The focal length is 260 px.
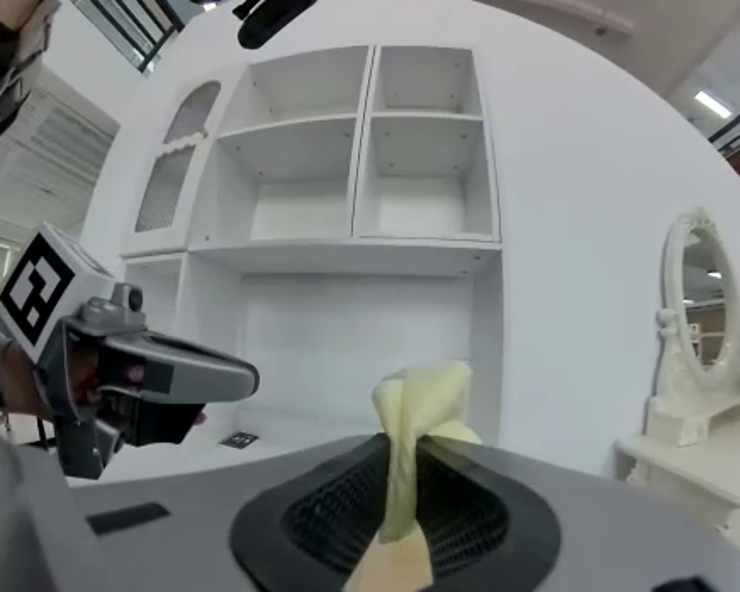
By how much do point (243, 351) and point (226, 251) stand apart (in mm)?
350

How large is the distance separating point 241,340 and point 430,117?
807mm

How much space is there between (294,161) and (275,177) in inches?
4.52

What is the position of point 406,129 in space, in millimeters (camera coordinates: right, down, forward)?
(79, -408, 567)

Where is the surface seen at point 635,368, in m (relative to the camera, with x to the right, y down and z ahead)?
(0.841, 0.221, 0.540)

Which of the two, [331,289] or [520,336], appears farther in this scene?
[331,289]

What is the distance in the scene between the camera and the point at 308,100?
2.673 ft

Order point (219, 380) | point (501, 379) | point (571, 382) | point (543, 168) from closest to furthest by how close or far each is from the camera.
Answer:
point (219, 380) < point (501, 379) < point (571, 382) < point (543, 168)

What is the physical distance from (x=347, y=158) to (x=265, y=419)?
0.798m

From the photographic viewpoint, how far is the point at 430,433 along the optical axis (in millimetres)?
99

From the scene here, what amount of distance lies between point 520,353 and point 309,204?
2.557ft

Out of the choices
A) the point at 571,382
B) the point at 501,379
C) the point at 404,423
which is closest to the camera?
the point at 404,423

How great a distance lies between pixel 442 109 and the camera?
785 millimetres

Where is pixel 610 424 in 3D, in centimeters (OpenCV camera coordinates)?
(73.4, 39.3, 52.6)

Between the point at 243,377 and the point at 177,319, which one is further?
the point at 177,319

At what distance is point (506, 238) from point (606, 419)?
67.7cm

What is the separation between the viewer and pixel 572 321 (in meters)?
0.610

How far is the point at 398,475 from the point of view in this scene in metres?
0.094

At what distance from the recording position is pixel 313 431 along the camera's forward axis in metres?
0.667

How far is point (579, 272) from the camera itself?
629 mm

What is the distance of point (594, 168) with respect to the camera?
670 millimetres

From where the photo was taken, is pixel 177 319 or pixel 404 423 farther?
pixel 177 319

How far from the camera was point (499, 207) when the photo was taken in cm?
45.8
